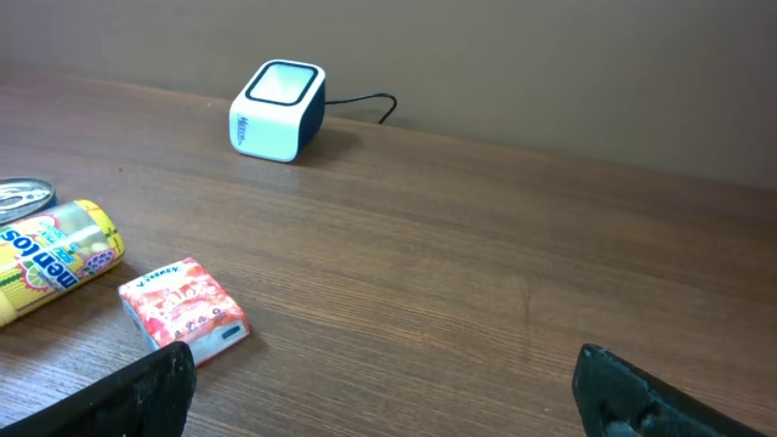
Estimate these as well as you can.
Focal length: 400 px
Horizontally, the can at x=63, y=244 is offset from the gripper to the left.
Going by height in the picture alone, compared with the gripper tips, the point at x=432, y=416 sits lower.
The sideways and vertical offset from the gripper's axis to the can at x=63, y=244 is 8.7 inches to the left and 2.2 inches down.
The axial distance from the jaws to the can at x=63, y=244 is 6.3 inches.
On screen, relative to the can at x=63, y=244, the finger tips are lower.
